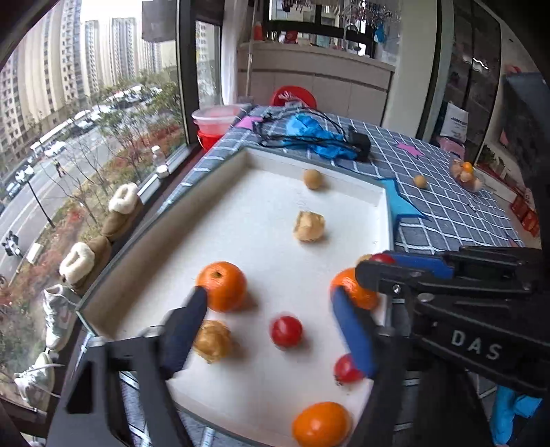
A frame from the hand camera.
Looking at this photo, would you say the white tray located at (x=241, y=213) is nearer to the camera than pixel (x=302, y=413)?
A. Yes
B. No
B
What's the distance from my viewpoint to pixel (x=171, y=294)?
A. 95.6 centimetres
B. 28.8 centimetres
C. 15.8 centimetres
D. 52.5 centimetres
C
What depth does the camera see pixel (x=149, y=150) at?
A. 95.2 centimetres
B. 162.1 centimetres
A
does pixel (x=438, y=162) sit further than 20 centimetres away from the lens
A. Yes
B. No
A
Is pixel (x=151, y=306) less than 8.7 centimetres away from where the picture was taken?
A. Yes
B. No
B
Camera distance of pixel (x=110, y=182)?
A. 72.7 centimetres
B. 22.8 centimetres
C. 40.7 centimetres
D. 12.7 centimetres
A
